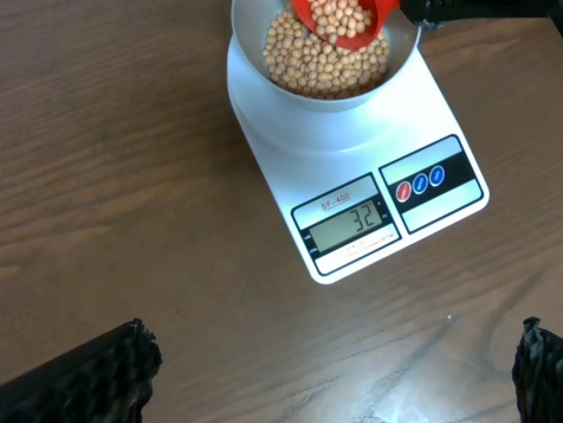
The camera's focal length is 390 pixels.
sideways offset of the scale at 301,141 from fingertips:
left: 2.7 centimetres
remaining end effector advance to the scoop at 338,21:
20.0 centimetres
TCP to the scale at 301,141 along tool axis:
19.9 centimetres
